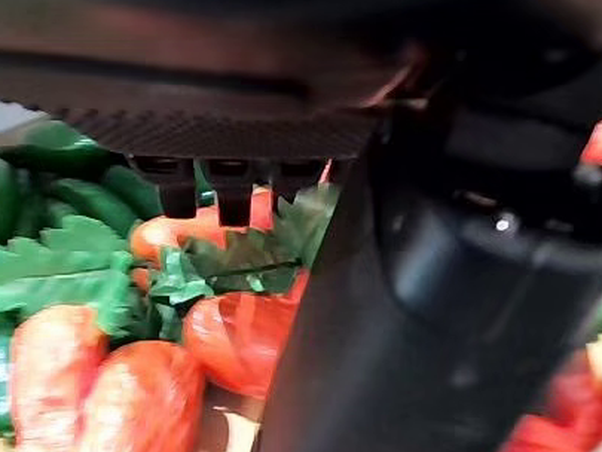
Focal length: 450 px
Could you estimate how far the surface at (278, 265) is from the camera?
About 17.1 centimeters.

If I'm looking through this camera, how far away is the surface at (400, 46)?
About 5.2 centimeters.

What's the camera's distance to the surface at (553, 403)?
About 12.6 centimeters.

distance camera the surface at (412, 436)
About 6.7 centimeters.

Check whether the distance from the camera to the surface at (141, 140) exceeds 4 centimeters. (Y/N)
Y.

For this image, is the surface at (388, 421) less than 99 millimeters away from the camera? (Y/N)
Y.

